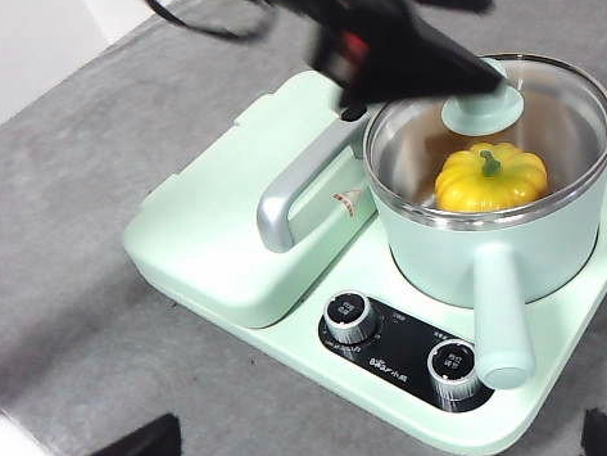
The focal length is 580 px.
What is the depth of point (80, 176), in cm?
68.2
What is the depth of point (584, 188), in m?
0.334
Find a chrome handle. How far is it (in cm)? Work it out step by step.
Location: (284, 190)
Edge pixels: (263, 243), (340, 118)
Apparent size = √((340 − 263)² + (243 − 118)²) = 147 px
True size ≈ 11.3 cm
Distance from the camera = focal length × true size / apparent size = 580 × 11.3 / 147 = 44.6 cm
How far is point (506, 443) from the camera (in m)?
0.346
